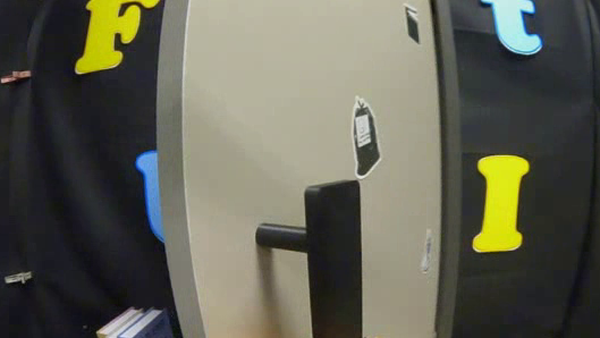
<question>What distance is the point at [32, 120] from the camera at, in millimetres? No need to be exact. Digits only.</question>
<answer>943</answer>
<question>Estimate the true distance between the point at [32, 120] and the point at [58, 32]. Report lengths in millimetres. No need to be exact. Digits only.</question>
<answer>345</answer>
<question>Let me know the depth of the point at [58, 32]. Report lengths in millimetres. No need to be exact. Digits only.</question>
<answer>971</answer>
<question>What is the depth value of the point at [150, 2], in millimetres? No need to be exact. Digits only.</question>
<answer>942</answer>
